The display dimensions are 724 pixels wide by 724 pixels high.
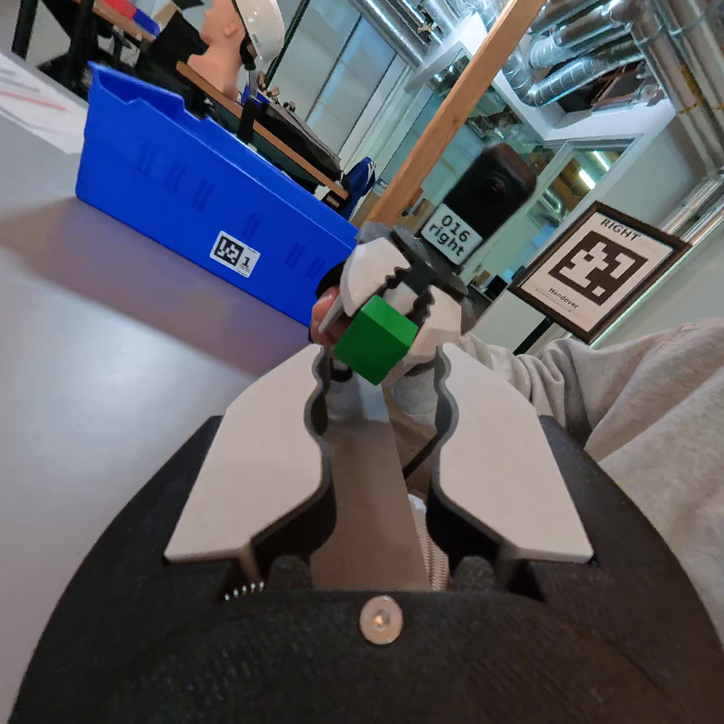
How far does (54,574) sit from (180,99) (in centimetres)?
51.7

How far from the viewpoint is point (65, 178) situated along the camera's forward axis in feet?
1.170

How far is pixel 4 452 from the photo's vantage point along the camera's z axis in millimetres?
149

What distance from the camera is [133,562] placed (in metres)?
0.063

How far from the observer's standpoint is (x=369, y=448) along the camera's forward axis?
29.7cm

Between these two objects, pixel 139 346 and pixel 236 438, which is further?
pixel 139 346

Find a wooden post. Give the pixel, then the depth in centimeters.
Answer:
(469, 80), 245.5 centimeters

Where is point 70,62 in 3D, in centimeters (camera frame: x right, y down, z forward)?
(-81.4, -84.4, 112.9)

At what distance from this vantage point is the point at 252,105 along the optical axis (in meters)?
1.470

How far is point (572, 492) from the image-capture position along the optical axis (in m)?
0.068

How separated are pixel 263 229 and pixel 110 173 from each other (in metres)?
0.126

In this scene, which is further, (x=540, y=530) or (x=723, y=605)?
(x=723, y=605)

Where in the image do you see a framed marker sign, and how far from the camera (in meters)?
(599, 266), 0.823 meters

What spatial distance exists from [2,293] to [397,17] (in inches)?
263.28

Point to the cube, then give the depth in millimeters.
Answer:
[376,340], 148 millimeters

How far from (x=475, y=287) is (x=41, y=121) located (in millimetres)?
4626

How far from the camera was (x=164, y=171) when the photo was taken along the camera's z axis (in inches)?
12.93

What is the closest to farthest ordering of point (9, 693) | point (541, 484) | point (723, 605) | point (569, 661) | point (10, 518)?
point (569, 661) → point (541, 484) → point (9, 693) → point (10, 518) → point (723, 605)

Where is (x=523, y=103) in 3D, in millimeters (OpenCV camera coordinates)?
(1707, -2650, 3711)

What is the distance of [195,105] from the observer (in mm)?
1659

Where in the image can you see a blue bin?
(191, 196)
